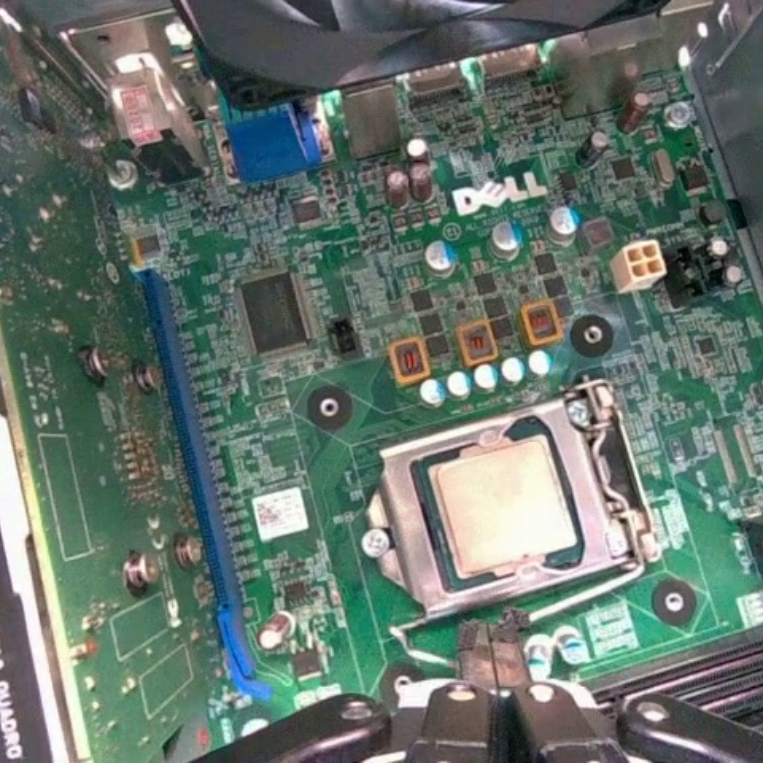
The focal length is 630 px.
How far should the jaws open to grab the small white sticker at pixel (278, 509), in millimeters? Maybe 13 millimeters.
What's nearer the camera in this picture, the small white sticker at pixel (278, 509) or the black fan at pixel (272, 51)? The black fan, it seems.
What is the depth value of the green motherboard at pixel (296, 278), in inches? I'd say 6.8 inches.
